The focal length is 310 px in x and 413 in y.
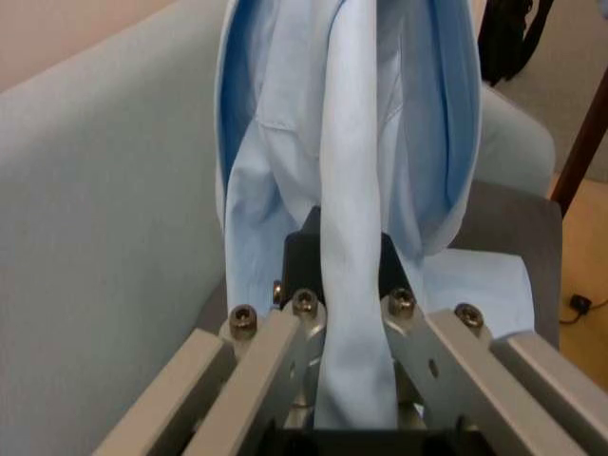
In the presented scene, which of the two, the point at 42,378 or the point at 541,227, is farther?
the point at 541,227

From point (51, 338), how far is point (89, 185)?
0.554 ft

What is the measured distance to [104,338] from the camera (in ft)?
1.63

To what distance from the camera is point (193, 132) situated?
58.0cm

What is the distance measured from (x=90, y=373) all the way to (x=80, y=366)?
0.89 inches

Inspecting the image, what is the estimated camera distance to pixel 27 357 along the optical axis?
40.7cm

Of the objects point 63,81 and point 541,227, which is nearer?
point 63,81

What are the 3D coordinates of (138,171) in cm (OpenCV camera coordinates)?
(-26.7, -7.0, 50.0)

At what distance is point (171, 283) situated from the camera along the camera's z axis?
59.4 centimetres

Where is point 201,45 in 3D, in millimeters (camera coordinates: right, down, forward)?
(-187, -257, 572)

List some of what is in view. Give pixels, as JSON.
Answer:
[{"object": "shirt", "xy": [313, 113]}]

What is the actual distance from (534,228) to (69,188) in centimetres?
83.1

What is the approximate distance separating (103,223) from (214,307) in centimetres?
26.8

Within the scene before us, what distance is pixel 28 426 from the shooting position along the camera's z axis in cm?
42.3

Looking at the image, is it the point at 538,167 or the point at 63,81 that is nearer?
the point at 63,81

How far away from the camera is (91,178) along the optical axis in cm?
44.2

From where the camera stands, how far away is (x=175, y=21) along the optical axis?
1.819ft

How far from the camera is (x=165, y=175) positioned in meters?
0.54
